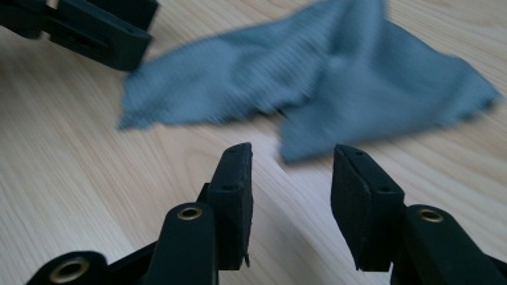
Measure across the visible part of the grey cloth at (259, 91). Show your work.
True span ~ 19.1 cm
Edges: (120, 124), (435, 51)
Span in pixels = sqrt((435 - 120)**2 + (124 - 51)**2) = 323 px
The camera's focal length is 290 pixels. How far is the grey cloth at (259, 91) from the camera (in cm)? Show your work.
Depth = focal length * true span / span in pixels = 290 * 19.1 / 323 = 17.1 cm
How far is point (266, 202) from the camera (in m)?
0.138
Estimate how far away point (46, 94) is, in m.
0.174
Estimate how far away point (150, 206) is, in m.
0.137
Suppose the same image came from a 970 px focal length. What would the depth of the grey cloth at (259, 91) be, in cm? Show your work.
Depth = focal length * true span / span in pixels = 970 * 19.1 / 323 = 57.4 cm
